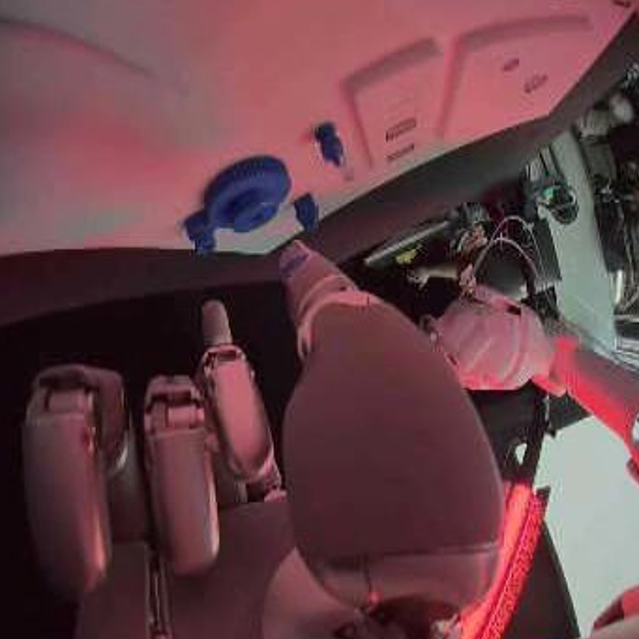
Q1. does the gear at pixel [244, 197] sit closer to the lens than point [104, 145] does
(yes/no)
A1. No

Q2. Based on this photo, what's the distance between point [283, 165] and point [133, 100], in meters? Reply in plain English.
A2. The distance from point [283, 165] to point [133, 100] is 0.104 m.

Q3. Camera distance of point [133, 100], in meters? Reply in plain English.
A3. The distance between the lens and point [133, 100] is 0.064 m.

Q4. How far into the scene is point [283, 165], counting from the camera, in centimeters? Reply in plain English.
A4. The camera is separated from point [283, 165] by 15.7 cm.

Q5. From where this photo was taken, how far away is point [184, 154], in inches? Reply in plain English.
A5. The depth of point [184, 154] is 4.2 in.

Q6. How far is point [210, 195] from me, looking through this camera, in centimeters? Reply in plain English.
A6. Measured from the camera, point [210, 195] is 14.4 cm away.

